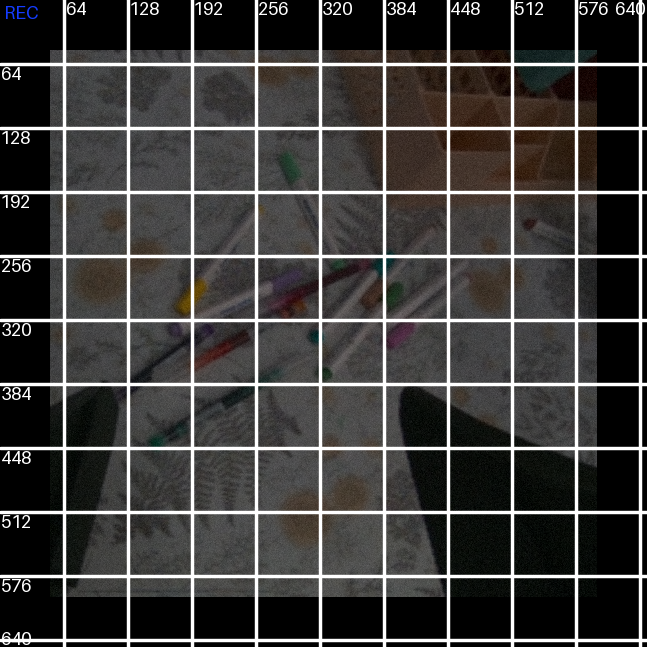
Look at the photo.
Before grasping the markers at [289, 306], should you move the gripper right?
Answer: yes
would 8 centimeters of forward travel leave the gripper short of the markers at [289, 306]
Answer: yes
